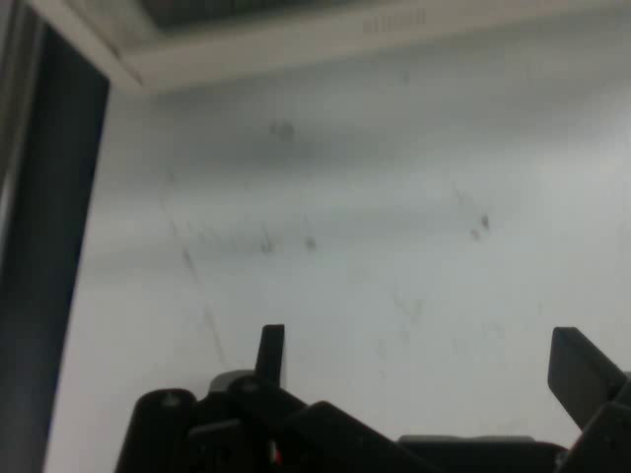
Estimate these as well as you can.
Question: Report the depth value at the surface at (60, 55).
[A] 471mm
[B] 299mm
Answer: A

